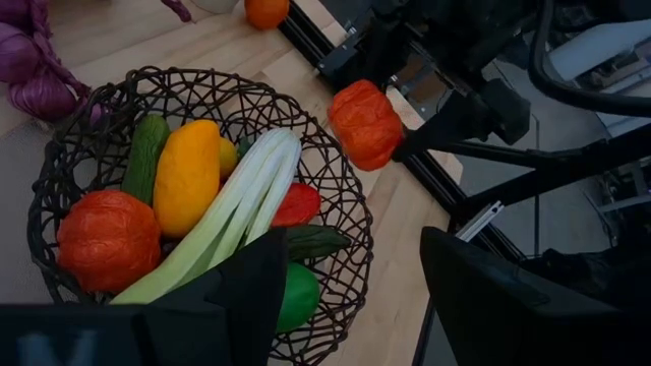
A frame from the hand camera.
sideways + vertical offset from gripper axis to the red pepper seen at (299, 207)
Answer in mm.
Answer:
left: 44 mm; down: 100 mm
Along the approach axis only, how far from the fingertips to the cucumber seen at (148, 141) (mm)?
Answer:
approx. 219 mm
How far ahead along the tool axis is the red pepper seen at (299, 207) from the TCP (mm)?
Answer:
approx. 255 mm
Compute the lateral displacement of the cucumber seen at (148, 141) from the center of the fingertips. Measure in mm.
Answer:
left: 187 mm
